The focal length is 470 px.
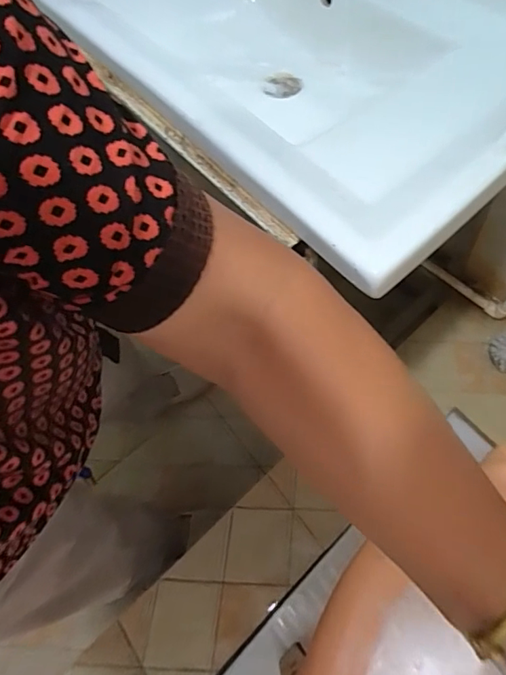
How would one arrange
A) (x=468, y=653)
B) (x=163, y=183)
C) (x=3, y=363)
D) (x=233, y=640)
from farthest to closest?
(x=233, y=640), (x=468, y=653), (x=3, y=363), (x=163, y=183)

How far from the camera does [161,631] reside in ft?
2.959

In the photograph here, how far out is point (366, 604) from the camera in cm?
47.9

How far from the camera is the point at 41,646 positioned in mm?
1175

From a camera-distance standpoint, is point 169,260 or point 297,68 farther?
point 297,68

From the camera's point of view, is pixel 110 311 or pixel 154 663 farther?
pixel 154 663

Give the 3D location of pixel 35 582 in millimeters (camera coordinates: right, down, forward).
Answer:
(-209, 230, 600)

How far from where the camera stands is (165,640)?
89.7cm

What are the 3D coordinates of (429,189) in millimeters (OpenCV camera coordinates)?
(157, -133, 374)

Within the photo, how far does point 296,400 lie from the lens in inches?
9.36

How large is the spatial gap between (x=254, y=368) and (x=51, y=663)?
45.03 inches

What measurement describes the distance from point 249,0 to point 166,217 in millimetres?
685

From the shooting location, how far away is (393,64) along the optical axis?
1.839 ft

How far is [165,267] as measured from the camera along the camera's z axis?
0.197 metres

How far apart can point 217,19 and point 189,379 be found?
0.831 meters

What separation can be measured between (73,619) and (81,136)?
1.208 meters

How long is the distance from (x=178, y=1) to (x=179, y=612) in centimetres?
99.1

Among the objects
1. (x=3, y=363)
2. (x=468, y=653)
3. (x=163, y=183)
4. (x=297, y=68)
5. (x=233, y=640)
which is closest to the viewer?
(x=163, y=183)

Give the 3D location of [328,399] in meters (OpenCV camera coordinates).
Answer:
(0.038, 0.024, 0.225)

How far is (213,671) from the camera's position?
2.869 feet

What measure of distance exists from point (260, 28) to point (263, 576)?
0.915 m

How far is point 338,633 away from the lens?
37.7 cm

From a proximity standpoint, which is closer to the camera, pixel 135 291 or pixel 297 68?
pixel 135 291
